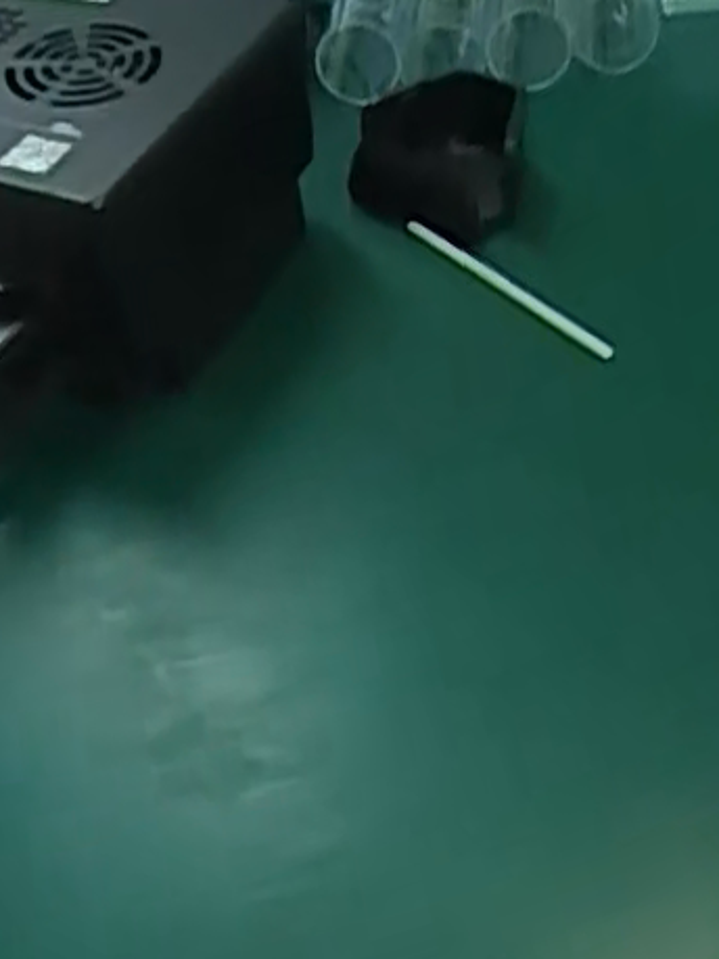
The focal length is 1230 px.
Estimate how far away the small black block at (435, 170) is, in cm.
28.1
